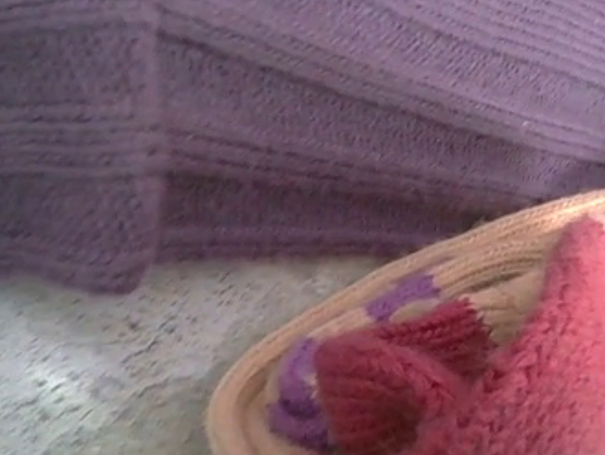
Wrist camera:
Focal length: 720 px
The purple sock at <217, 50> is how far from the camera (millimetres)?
81
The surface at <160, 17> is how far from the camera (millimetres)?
75
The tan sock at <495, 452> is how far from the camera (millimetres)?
72
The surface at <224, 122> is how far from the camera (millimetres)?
84
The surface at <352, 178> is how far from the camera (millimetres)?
100
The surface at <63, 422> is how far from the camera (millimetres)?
88
